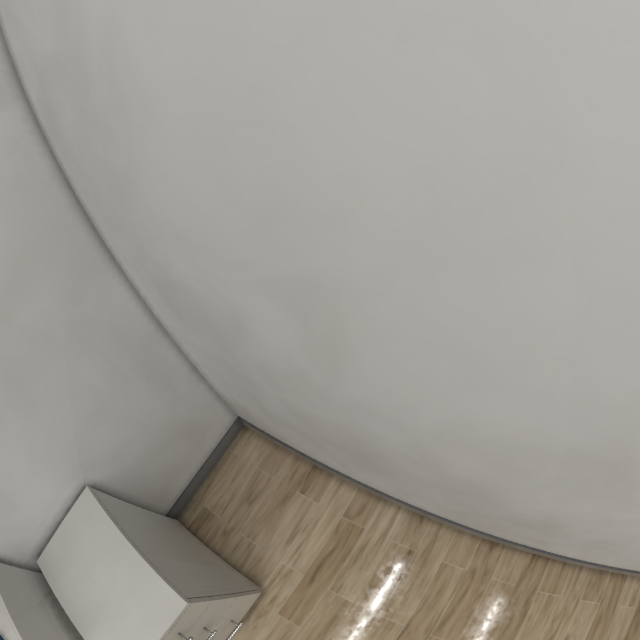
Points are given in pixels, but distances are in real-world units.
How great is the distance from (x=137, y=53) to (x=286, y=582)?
1.569 m

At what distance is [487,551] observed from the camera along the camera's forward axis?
3.081ft

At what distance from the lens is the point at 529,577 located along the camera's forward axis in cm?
80.6

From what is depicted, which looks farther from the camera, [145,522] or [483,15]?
[145,522]

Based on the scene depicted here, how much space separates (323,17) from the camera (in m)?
0.151

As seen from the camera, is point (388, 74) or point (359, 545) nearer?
point (388, 74)

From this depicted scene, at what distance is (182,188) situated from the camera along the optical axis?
0.380 meters

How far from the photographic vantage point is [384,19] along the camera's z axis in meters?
0.137

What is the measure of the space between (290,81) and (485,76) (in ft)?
0.470

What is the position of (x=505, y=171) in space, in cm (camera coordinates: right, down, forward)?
(12.3, -9.8, 17.5)

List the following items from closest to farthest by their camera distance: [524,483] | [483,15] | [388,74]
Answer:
[483,15]
[388,74]
[524,483]

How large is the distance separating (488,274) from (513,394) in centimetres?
17.7

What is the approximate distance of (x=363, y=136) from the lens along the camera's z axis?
8.42 inches

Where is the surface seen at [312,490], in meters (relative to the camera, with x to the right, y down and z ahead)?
(-0.033, 0.740, 1.278)

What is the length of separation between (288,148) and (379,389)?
1.230ft

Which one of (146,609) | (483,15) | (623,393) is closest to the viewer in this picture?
(483,15)

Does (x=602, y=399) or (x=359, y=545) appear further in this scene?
(x=359, y=545)

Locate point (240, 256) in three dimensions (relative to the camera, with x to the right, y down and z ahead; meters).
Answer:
(-0.108, -0.086, 0.428)

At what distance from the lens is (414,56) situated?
14.9 cm

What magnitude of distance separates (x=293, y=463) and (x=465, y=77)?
1486 millimetres

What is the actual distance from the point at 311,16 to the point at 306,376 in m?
0.564

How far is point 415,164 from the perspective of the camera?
0.210 meters

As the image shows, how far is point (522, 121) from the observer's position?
5.68 inches
